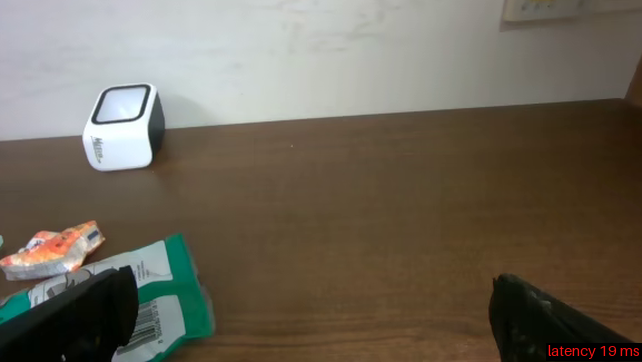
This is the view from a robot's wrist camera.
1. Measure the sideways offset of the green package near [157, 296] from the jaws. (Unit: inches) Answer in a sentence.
I'd say 4.7 in to the left.
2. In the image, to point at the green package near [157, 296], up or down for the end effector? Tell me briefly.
Down in the wrist-cam view.
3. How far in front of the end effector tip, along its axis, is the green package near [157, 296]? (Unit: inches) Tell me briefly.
Approx. 5.7 in.
